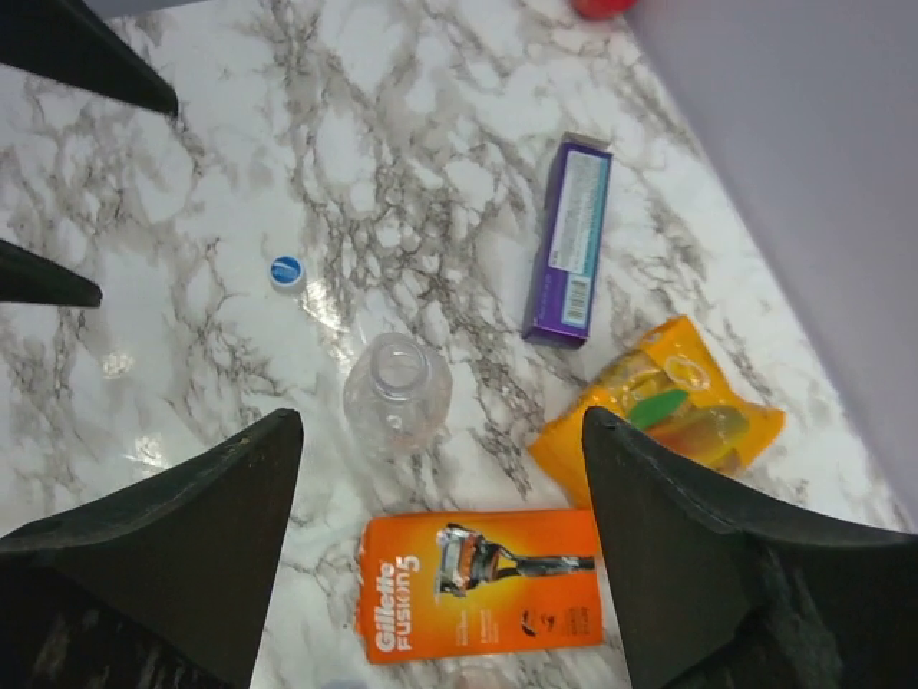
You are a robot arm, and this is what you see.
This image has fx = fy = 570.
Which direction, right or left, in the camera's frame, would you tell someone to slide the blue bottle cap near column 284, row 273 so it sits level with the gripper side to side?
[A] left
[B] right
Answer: B
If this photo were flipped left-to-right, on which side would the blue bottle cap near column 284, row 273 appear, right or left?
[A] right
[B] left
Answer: A
